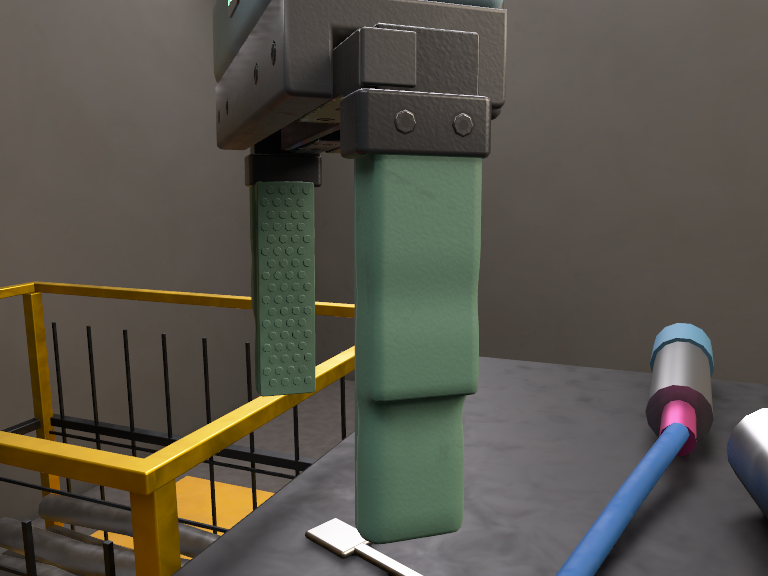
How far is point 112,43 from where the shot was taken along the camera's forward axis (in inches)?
105.03

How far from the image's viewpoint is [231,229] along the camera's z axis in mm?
3430

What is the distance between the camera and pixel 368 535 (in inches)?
5.25

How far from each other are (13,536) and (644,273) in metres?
2.75

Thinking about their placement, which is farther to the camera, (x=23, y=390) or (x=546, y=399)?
(x=23, y=390)

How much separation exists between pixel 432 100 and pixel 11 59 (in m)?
2.58

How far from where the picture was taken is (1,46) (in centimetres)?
224.4

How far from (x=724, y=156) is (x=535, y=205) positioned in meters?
0.86

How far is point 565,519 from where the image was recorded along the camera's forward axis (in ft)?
2.79

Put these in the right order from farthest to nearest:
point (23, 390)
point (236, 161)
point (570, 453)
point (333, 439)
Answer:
point (236, 161)
point (333, 439)
point (23, 390)
point (570, 453)

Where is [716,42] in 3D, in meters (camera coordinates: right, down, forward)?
(1.442, -1.065, 3.045)

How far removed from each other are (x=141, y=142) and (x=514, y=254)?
1834 millimetres

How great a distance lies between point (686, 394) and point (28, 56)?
2278 millimetres

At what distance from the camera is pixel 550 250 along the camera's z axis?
136.62 inches

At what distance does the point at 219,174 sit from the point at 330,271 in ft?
3.04

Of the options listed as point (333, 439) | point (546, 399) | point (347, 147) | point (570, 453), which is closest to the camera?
point (347, 147)

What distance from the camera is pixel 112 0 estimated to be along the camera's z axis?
8.713ft

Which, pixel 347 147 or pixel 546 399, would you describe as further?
pixel 546 399

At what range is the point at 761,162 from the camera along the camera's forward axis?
10.004ft

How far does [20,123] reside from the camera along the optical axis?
2.32 metres

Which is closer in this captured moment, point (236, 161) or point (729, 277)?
point (729, 277)

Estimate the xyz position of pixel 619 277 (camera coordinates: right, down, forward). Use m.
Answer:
(1.127, -0.050, 3.361)

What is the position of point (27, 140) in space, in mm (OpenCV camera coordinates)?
(-1194, -494, 2351)
